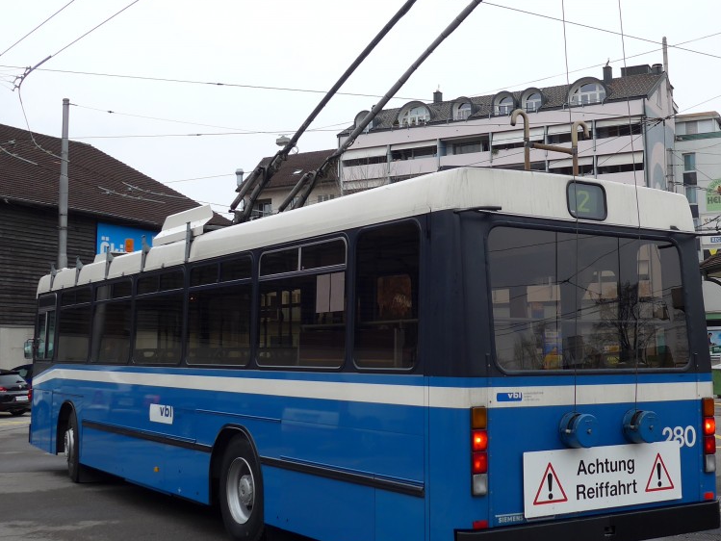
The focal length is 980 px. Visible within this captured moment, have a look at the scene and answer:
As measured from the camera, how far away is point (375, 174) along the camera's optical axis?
73.2 m

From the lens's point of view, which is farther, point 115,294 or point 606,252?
point 115,294

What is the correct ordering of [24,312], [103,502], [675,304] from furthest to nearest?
[24,312], [103,502], [675,304]

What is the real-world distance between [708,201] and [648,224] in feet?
228

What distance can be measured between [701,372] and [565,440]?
149 centimetres

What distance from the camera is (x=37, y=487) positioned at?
509 inches

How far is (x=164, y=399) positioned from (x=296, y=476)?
119 inches

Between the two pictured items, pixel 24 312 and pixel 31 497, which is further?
pixel 24 312

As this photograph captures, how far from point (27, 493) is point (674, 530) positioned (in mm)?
8454

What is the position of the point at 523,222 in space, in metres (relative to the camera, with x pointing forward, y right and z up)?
(6.58, 1.10, 0.32)

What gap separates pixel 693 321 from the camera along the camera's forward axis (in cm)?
735

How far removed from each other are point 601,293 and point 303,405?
2415 millimetres

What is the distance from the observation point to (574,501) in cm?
648

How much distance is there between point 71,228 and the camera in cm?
4166

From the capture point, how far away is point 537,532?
6.24 meters

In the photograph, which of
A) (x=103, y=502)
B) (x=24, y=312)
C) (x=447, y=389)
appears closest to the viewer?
(x=447, y=389)

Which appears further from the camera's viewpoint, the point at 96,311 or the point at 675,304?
the point at 96,311

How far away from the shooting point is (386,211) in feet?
22.4

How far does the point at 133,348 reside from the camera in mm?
11274

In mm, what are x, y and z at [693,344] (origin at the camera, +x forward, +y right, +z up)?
(7306, 2496, -551)

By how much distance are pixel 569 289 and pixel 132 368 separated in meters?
6.11

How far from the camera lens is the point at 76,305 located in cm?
1349

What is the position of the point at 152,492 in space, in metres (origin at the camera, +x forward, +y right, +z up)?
(12.78, -2.66, -2.84)
